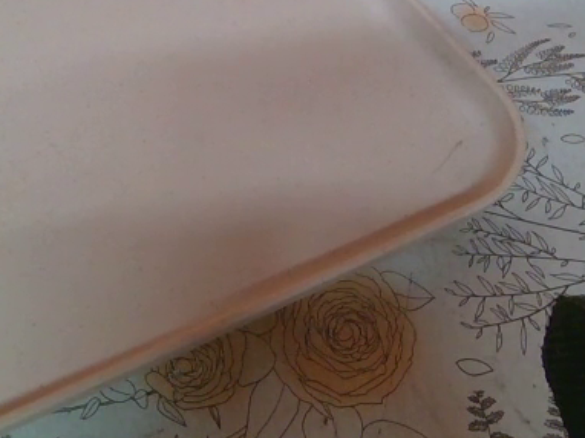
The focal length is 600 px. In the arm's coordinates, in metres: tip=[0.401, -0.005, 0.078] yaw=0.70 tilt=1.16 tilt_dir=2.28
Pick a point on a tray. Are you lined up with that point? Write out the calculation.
Tray: at (100, 84)
Where the gripper would land if it went straight down: (269, 435)
Gap right in the picture ≈ -0.060 m
Gap up in the picture ≈ 0.117 m
Picture right, in the arm's axes = (cos(yaw), sin(yaw)) = (cos(0.70), sin(0.70)) = (0.765, 0.644)
Picture up, in the arm's axes = (-sin(yaw), cos(yaw)) = (-0.644, 0.765)
Move = gap right × picture right + gap up × picture up = -0.060 × (0.765, 0.644) + 0.117 × (-0.644, 0.765) = (-0.121, 0.051) m
Target = tip + move = (0.401, -0.005) + (-0.121, 0.051) = (0.280, 0.046) m
Length of the move = √((-0.121)² + 0.051²) = 0.131 m
Lined up (within 0.02 m)? 0.131 ≥ 0.02, so no
